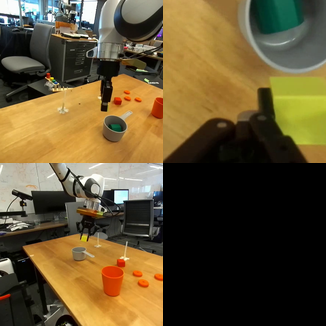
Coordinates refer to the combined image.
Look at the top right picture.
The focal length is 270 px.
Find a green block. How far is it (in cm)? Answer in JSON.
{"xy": [279, 6], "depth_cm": 21.3}
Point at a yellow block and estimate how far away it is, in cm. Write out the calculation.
Pixel: (304, 121)
Opposite edges: (303, 77), (303, 144)
Size in the image = 144 - 77 = 67 px
True size ≈ 4.0 cm
Distance = focal length × true size / size in the image = 270 × 4.0 / 67 = 16.1 cm
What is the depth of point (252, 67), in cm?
26.1
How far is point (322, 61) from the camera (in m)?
0.21
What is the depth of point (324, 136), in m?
0.15
